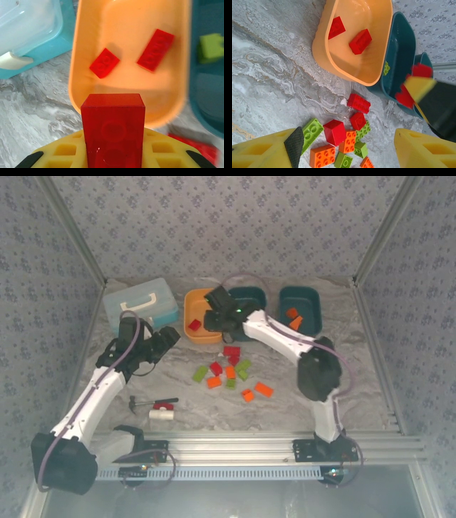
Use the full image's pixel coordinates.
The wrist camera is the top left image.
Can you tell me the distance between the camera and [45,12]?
0.664 ft

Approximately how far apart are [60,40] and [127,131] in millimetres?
230

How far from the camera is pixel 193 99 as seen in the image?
0.498ft

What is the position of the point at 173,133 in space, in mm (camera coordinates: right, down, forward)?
(94, 77, 210)

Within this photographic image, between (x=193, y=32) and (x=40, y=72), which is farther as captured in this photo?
(x=40, y=72)

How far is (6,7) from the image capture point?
0.20m

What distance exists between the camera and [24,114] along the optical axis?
326 mm

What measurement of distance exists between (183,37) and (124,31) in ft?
0.39

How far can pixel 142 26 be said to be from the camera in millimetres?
246

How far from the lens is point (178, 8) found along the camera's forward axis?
215 millimetres

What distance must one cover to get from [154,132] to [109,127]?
0.03 metres

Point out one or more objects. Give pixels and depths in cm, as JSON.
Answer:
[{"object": "red brick", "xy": [112, 127], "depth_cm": 6.6}, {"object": "orange tub", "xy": [126, 87], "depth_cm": 24.3}]

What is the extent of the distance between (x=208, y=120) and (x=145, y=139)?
167 millimetres

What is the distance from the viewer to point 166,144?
2.66 inches

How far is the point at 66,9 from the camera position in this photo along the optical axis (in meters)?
0.25

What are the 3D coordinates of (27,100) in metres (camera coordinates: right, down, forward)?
(-0.206, 0.040, 0.329)

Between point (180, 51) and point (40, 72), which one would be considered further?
point (40, 72)

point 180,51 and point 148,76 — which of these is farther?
point 148,76
